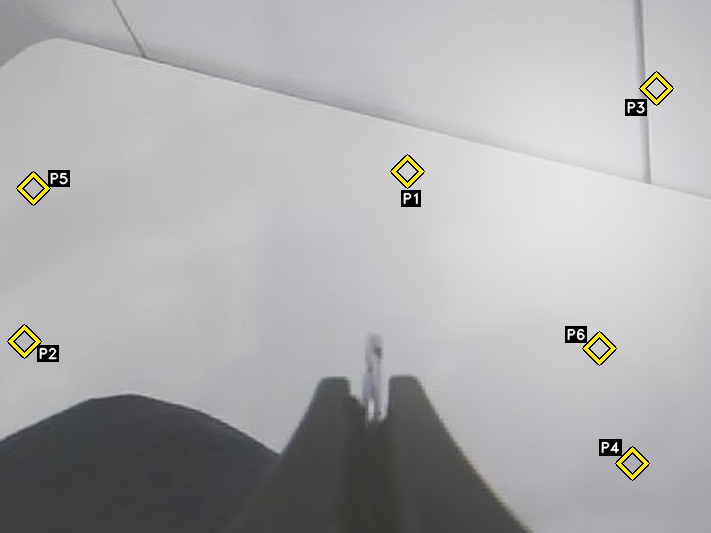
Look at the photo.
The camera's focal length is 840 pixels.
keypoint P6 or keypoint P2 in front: keypoint P6
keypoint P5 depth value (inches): 22.6
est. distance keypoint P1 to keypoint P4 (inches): 8.4
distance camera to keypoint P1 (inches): 18.4
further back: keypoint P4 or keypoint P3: keypoint P3
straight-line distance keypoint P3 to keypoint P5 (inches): 16.0
